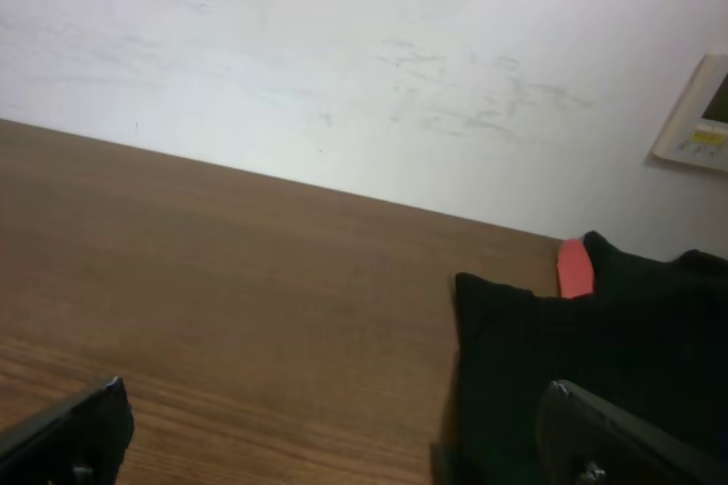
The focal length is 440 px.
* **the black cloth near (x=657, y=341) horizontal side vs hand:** right
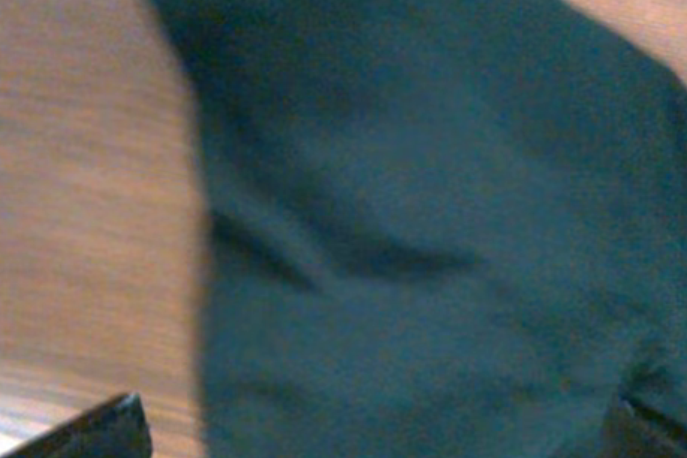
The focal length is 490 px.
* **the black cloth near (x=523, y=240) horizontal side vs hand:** right
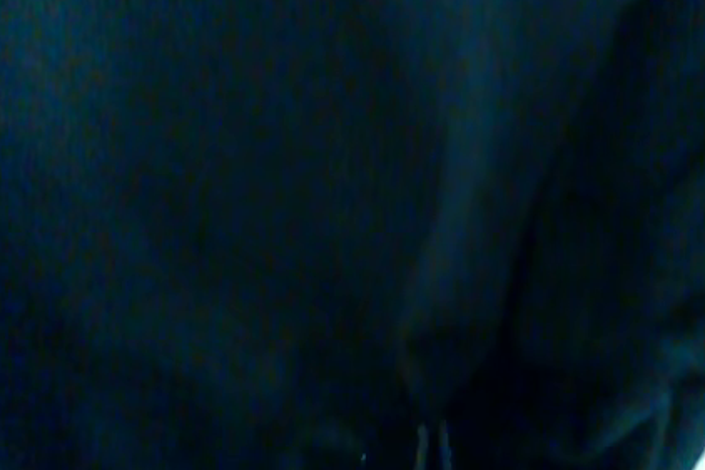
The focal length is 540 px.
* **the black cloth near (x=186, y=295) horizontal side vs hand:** left
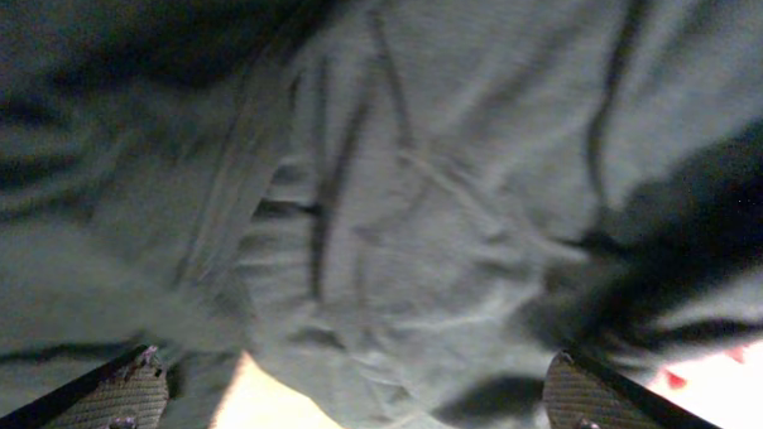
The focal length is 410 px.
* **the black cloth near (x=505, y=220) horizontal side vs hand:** right
